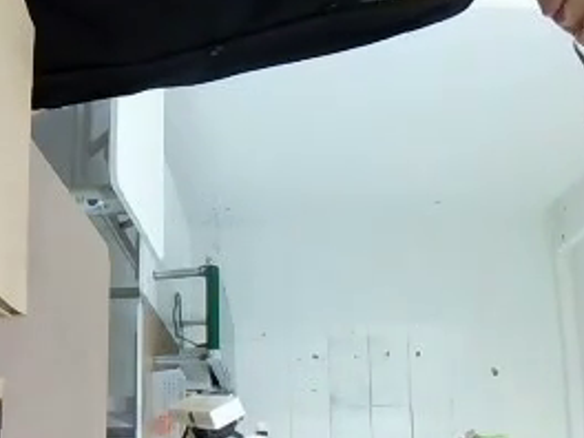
For this image, determine the depth of the spot at pixel column 368, row 122. (Unit: cm) Write numbers in words. -> three hundred sixty-eight centimetres
Q: distance between the spot at pixel column 368, row 122 and the spot at pixel column 332, row 211 (cm)? Write numbers in words. -> eighty centimetres
Report the depth value at the spot at pixel column 332, row 211. (Unit: cm) Write numbers in words. -> four hundred thirty-seven centimetres
If you stretched a string from the spot at pixel column 319, row 215 straight to the spot at pixel column 251, row 290, how long would it be (cm)? Write numbers in words. -> fifty-six centimetres
